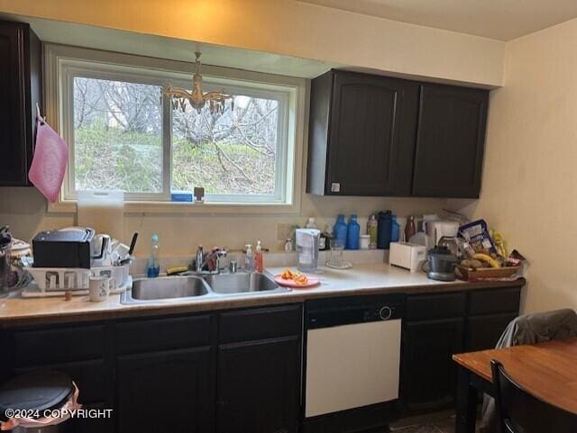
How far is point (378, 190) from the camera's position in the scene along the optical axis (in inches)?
102

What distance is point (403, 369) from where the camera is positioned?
233 cm

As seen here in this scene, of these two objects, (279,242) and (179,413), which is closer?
(179,413)

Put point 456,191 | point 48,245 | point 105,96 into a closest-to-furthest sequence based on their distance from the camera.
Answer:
point 48,245, point 105,96, point 456,191

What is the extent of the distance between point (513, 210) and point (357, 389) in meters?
1.52

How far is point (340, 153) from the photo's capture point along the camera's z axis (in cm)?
248

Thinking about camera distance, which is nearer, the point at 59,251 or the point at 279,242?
the point at 59,251

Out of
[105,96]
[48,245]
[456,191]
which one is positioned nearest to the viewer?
[48,245]

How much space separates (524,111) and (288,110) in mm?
1497

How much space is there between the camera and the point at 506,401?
1281mm

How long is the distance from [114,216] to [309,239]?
1.15 metres

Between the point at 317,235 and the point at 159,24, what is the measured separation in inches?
56.6

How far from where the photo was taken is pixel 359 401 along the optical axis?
2.25 meters

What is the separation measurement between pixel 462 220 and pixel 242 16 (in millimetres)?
2074

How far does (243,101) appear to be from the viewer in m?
2.65

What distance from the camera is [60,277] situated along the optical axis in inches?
73.5

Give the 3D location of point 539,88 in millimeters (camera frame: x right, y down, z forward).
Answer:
(1515, -772, 2475)

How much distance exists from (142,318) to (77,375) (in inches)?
13.2

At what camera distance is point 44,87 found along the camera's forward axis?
2.16 metres

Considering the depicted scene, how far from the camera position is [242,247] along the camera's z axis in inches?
104

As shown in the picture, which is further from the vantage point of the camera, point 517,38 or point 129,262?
point 517,38

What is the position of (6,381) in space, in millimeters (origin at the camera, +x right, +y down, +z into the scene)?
(-1097, 642, 1597)

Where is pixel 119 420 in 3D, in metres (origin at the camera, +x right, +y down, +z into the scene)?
(-0.74, 0.89, 1.79)
